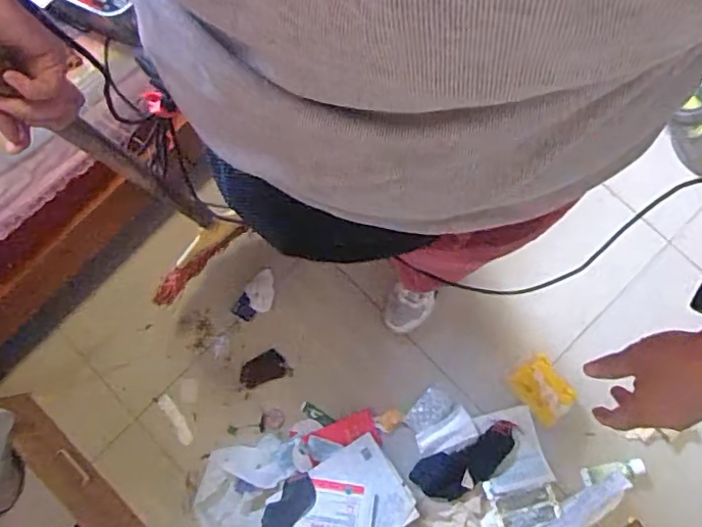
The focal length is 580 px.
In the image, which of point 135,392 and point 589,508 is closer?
point 589,508

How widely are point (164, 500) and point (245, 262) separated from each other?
23.00 inches

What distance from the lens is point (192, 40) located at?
10.58 inches

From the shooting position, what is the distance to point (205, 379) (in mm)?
1410

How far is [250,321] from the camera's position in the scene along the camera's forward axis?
1432 mm

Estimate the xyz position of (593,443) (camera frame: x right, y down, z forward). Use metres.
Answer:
(0.546, 0.406, 1.315)

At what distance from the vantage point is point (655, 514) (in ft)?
4.253

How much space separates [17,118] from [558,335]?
1.193m

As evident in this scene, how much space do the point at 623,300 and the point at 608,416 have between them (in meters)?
0.952

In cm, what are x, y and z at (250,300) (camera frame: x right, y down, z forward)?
(-24.7, 9.2, 143.5)

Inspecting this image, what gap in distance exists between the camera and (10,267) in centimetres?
116.8

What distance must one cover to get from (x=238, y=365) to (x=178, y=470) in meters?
0.274

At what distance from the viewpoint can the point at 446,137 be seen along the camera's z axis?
26.8 cm

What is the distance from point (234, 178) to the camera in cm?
51.5

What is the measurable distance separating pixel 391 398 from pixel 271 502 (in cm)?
35.8

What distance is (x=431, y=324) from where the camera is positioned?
140.1cm

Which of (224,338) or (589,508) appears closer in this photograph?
(589,508)

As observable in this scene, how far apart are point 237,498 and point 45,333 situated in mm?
609

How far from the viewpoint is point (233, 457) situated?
1.354m

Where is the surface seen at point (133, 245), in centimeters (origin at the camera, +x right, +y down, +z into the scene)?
(-53.3, -4.4, 142.7)
